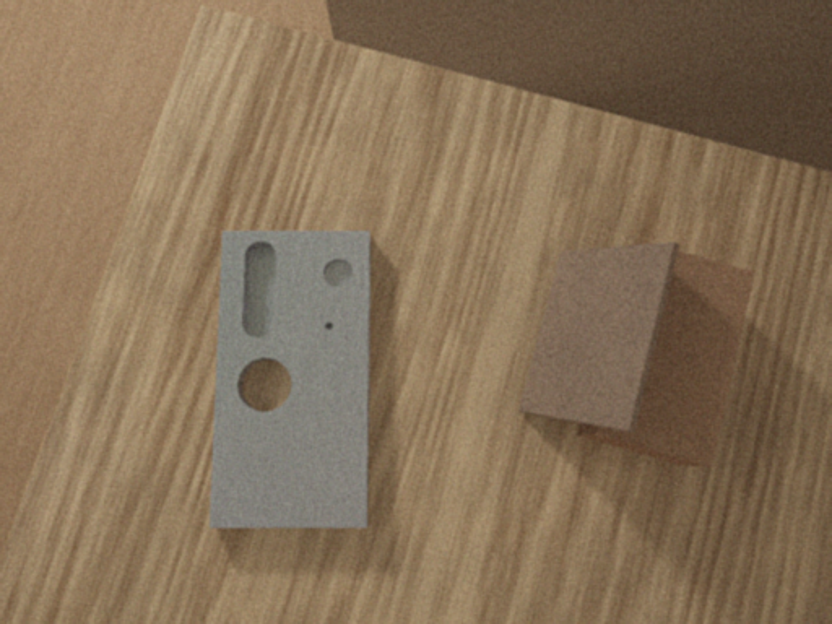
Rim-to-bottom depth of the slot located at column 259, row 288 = 14 mm
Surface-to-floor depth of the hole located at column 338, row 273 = 7 mm
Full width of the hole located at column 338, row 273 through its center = 22 mm
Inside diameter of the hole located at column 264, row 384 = 40 mm
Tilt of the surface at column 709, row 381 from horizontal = 0 deg
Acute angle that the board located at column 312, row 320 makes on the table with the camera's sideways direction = 90 deg
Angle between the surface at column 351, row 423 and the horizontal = 0 deg
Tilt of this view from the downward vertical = 10 deg
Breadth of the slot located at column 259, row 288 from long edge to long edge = 23 mm
